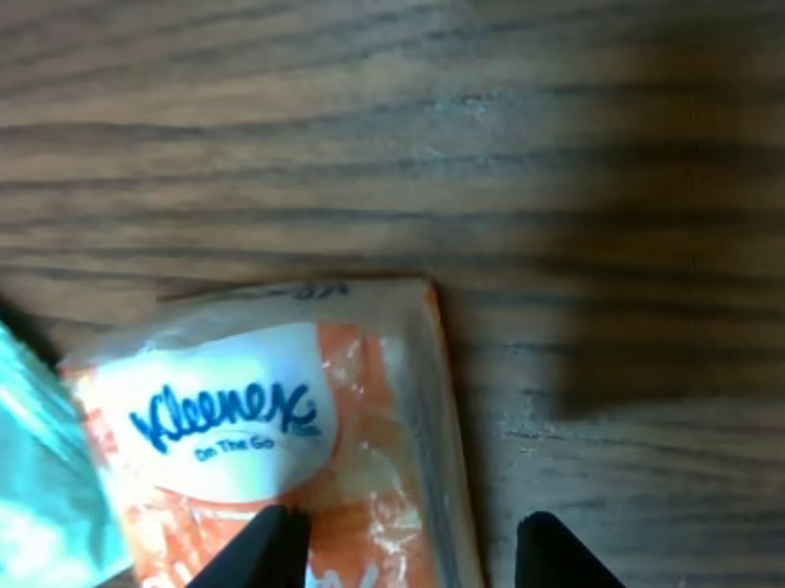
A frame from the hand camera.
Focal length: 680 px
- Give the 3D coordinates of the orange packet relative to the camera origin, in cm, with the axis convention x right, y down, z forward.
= -2.1, 1.4, 9.1
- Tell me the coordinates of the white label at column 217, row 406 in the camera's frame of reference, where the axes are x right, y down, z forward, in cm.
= -2.7, 1.5, 9.2
